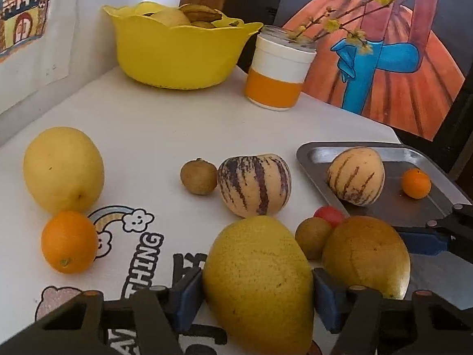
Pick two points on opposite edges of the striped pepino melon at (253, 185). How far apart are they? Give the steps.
Actual span ≈ 4.8 cm
Opposite edges: (219, 189), (291, 182)
Apparent span = √((291 - 219)² + (189 - 182)²) = 72 px
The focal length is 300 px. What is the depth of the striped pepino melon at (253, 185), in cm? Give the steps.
Distance = focal length × actual span / apparent span = 300 × 4.8 / 72 = 20.0 cm
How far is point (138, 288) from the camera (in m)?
0.150
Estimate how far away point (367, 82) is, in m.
0.722
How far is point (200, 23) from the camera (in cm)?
37.1
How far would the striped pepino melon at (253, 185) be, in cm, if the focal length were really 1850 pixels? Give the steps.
Distance = focal length × actual span / apparent span = 1850 × 4.8 / 72 = 123.3 cm
